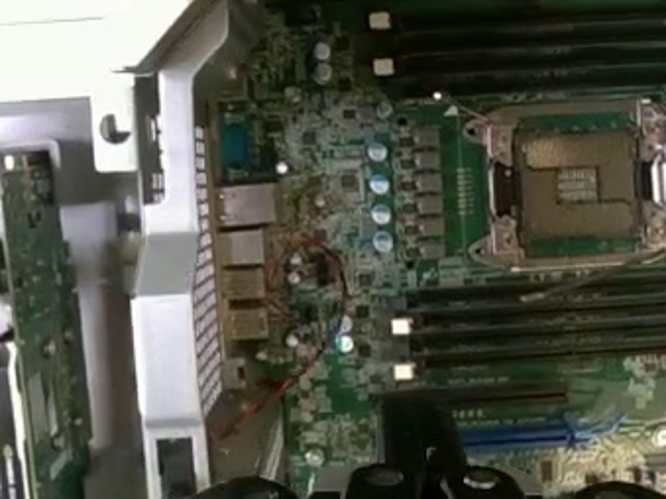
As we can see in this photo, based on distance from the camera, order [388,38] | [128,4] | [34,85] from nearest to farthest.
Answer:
[128,4] < [388,38] < [34,85]

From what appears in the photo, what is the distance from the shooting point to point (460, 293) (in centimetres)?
36.1

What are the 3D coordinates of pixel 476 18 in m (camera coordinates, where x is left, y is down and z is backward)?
(-0.067, -0.107, -0.351)

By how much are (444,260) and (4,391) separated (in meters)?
0.195

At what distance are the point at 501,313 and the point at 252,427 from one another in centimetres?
12.7

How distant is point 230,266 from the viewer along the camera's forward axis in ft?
1.107

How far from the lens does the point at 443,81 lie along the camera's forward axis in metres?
0.353

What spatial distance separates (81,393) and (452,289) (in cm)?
17.9

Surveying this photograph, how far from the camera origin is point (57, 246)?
1.129 feet

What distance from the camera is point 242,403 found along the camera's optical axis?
0.332 metres

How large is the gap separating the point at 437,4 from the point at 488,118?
5.8 centimetres

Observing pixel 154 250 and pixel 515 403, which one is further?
pixel 515 403

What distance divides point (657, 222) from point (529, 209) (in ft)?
0.196

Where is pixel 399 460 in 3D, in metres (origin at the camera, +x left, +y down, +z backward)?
(-0.011, 0.033, -0.124)

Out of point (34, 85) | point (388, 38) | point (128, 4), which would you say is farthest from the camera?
point (34, 85)

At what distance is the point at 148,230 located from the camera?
225 mm

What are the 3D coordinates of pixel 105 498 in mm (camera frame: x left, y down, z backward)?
(103, 112, -358)

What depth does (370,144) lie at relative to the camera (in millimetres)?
355

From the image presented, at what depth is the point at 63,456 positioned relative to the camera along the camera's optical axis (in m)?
0.339

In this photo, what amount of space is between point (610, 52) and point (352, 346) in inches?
7.12

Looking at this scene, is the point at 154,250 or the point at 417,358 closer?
the point at 154,250

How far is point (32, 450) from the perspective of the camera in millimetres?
309

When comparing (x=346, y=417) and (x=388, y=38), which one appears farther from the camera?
(x=346, y=417)
